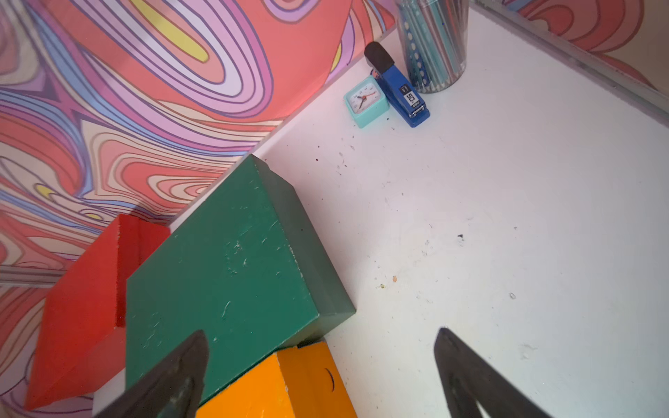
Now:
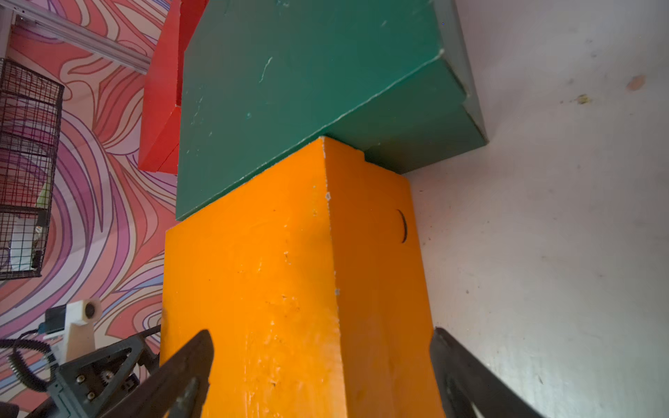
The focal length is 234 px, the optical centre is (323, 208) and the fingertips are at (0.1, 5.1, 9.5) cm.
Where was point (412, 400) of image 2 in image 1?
out of view
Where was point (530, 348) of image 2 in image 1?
out of view
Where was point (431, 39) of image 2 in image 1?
[314, 309]
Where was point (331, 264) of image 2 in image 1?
out of view
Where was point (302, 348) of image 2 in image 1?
out of view
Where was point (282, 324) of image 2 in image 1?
out of view
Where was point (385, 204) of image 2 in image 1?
[316, 370]
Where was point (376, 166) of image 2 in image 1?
[306, 346]
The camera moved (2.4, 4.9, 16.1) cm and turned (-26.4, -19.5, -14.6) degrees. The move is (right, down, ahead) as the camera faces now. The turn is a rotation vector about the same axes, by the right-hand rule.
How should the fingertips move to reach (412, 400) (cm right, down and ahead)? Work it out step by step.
Same point in image 1: out of view, so can't triangulate
Depth ≈ 14.9 cm
Right of the camera ≈ 5.7 cm
Down from the camera ≈ 11.4 cm
Offset = (right, down, depth) - fingertips = (5.7, 11.4, 14.9) - (0.1, 5.1, 9.5) = (5.6, 6.3, 5.4) cm
If I closed now, would that point be between the fingertips? no
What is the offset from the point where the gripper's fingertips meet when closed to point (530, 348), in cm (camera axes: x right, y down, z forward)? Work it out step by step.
Same point in image 1: out of view, so can't triangulate
Depth ≈ 15.0 cm
Right of the camera ≈ 13.3 cm
Down from the camera ≈ 8.4 cm
Offset = (right, down, depth) - fingertips = (13.3, 8.4, 15.0) - (0.1, 5.1, 9.5) = (13.2, 3.3, 5.5) cm
If I closed now, would that point be between the fingertips? no
